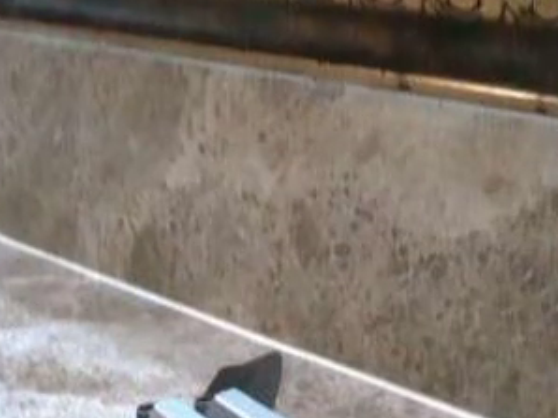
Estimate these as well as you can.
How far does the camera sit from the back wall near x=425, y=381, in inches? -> I'd say 12.7 in.
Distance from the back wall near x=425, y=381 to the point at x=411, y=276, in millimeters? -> I get 44 mm.
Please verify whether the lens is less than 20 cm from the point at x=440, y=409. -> No
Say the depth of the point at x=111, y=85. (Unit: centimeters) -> I'd estimate 42.5 cm.
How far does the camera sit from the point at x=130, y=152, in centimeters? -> Around 42.5 cm.
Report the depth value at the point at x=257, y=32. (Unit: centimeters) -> It's roughly 35.0 cm from the lens.
